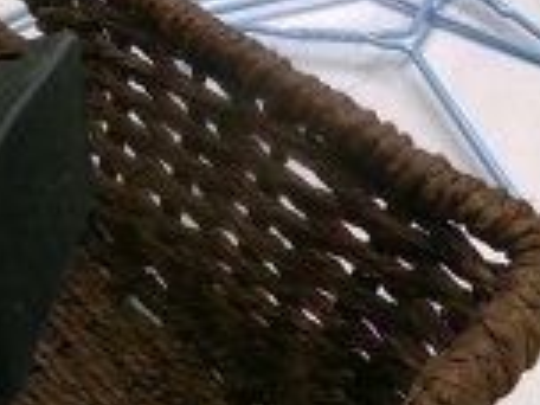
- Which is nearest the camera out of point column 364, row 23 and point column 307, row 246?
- Point column 307, row 246.
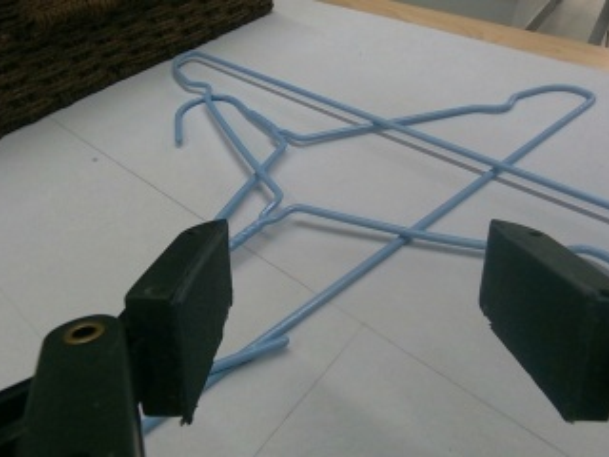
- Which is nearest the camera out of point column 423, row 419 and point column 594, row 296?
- Point column 594, row 296.
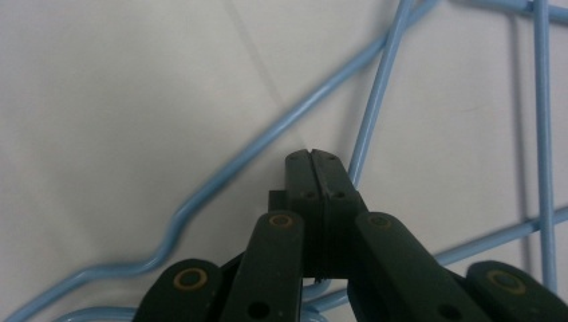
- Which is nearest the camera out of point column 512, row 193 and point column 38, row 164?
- Point column 38, row 164.
